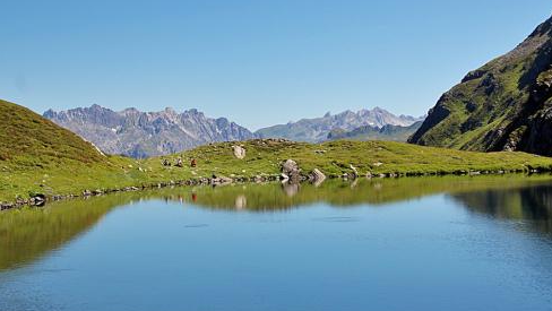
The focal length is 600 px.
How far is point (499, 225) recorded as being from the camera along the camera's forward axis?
6289 cm

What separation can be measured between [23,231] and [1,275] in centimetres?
2113

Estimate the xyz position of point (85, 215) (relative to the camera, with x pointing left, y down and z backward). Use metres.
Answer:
(24.38, 7.67, -76.21)

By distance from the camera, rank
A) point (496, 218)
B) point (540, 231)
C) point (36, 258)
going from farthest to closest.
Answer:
1. point (496, 218)
2. point (540, 231)
3. point (36, 258)

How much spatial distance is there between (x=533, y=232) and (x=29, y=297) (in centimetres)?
4514

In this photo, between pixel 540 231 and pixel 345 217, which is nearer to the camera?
pixel 540 231

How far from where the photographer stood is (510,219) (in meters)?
66.8

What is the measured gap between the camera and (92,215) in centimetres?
7671

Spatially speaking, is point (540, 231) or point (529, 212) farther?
point (529, 212)

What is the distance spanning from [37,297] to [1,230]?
30026 millimetres

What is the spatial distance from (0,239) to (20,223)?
36.3 ft

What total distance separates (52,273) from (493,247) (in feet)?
117

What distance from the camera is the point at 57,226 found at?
65643 mm

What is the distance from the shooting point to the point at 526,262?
143 ft

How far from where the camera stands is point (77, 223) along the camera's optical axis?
69.0 metres

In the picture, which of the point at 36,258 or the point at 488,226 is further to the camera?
the point at 488,226

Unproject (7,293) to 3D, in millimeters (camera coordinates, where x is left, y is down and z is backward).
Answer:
(16407, 8430, -36359)

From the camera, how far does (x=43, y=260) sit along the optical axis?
47.4 m

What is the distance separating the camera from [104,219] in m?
73.5

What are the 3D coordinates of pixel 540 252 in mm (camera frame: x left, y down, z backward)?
(-20832, 7677, -47127)

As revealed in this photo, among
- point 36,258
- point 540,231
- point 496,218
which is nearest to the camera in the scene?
point 36,258

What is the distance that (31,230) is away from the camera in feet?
204

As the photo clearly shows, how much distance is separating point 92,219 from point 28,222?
7.40 m
